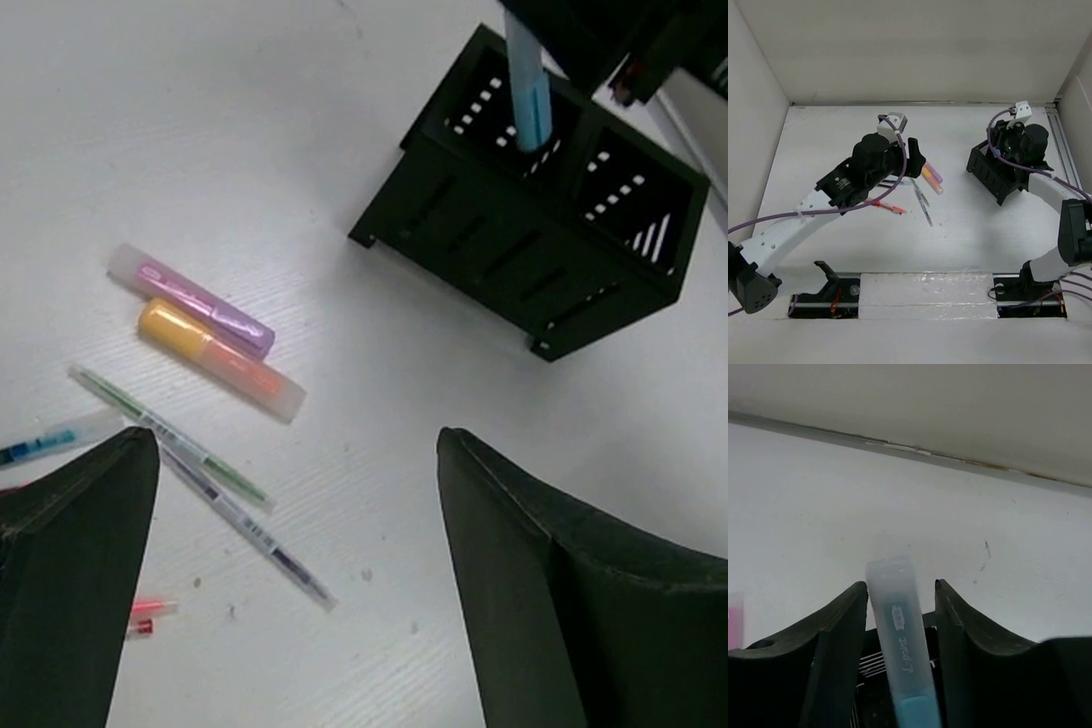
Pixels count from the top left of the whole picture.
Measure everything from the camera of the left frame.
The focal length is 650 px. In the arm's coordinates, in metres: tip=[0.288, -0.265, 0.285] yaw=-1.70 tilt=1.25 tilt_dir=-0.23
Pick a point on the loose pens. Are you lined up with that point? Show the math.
Loose pens: pixel (200, 460)
Going straight down, the gripper lands at: (179, 543)
Error right in the image ≈ 0.009 m
Error up in the image ≈ 0.050 m
Image right, in the arm's axes = (cos(yaw), sin(yaw)) = (cos(-1.70), sin(-1.70)) = (-0.129, -0.992)
Image up, in the arm's axes = (-sin(yaw), cos(yaw)) = (0.992, -0.129)
Move = error right × image right + error up × image up = 0.009 × (-0.129, -0.992) + 0.050 × (0.992, -0.129) = (0.048, -0.015) m
Goal = tip + move = (0.288, -0.265) + (0.048, -0.015) = (0.336, -0.280) m
Length of the move = √(0.048² + (-0.015)²) = 0.050 m
Lined up (within 0.02 m)? 0.050 ≥ 0.02, so no
